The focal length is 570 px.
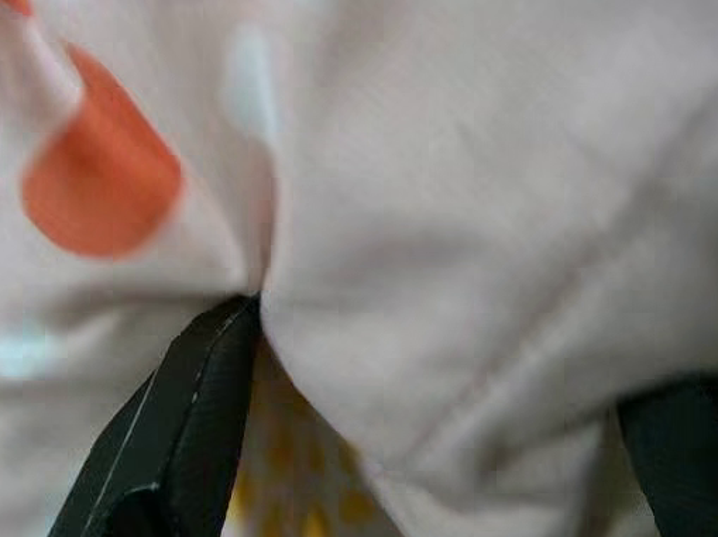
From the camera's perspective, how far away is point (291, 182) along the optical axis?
0.07 m

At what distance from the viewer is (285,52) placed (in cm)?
6.6

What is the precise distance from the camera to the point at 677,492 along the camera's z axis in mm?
79

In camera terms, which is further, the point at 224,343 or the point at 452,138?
the point at 224,343

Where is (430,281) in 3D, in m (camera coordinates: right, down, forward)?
(0.009, 0.002, 0.071)

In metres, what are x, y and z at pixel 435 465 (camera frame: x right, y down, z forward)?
(0.011, 0.028, 0.084)

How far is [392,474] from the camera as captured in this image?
0.303ft

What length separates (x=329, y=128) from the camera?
68 millimetres

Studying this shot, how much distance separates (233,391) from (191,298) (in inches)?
0.63

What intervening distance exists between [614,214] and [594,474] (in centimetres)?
4.6

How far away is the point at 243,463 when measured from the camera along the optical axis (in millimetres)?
104

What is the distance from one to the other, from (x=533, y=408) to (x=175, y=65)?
66 mm

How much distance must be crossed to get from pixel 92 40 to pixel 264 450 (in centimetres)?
7.3

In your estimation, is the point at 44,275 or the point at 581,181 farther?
the point at 44,275

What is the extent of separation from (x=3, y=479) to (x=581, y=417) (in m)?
0.10

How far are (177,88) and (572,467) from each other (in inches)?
3.07

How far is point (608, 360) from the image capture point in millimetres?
70

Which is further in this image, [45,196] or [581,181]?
[45,196]

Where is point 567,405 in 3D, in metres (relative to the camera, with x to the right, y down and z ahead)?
(0.028, 0.018, 0.076)

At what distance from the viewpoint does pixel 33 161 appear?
8.6 cm

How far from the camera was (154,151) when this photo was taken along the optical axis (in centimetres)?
8.5
